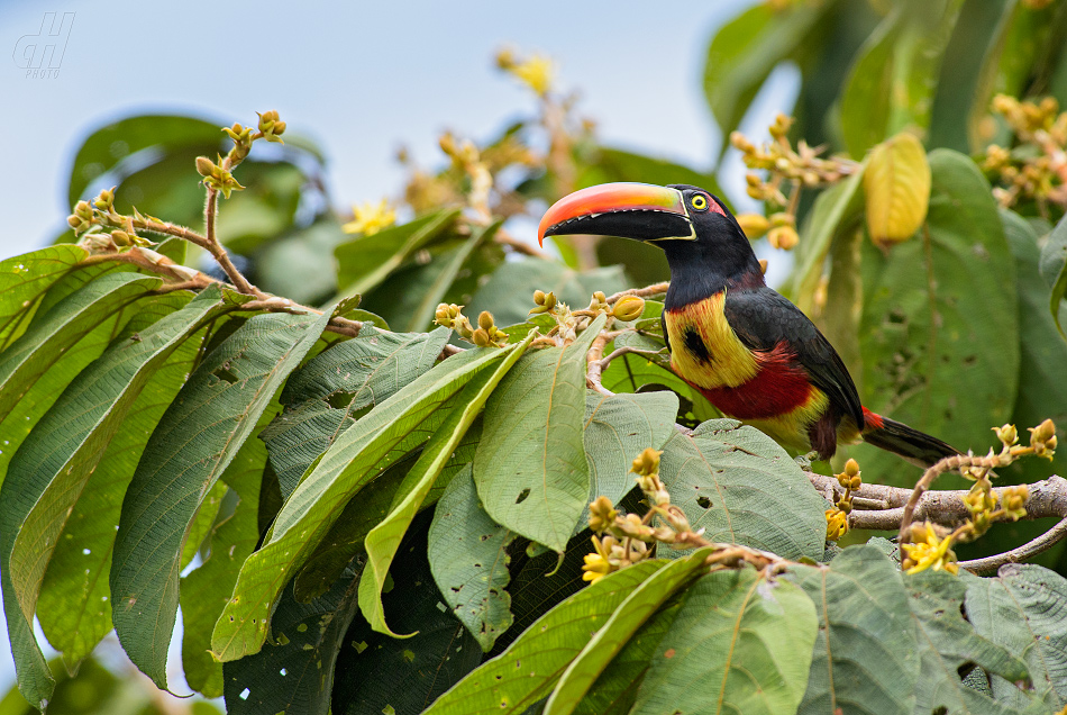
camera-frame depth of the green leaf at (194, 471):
88.9 cm.
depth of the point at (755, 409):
118.1 cm.
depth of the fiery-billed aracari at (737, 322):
115.5 cm.
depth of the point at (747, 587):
74.5 cm.
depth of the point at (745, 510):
81.9 cm.
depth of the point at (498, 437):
82.3 cm.
